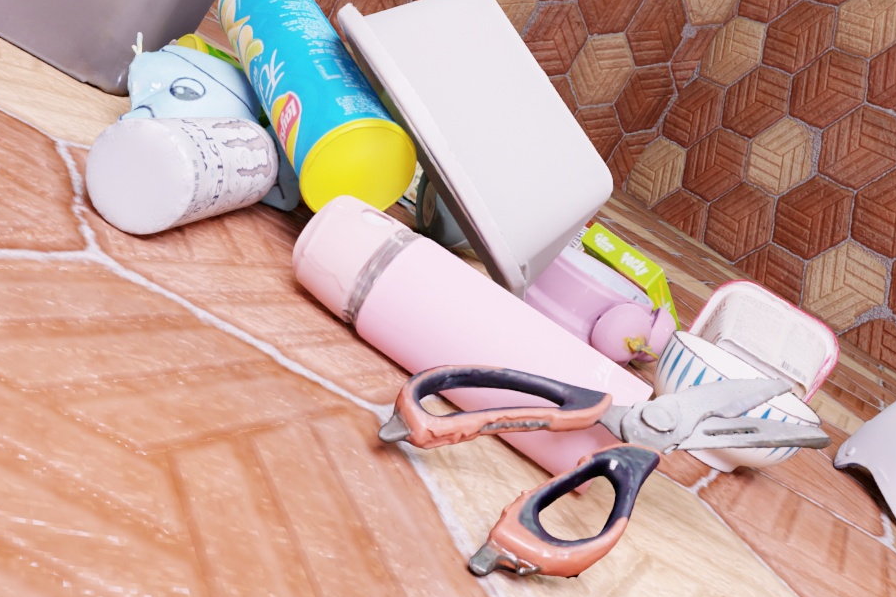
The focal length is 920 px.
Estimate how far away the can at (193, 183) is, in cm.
51.9
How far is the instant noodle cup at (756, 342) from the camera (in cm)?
77.0
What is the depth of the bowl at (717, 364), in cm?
65.8
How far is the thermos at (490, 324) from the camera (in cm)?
49.7
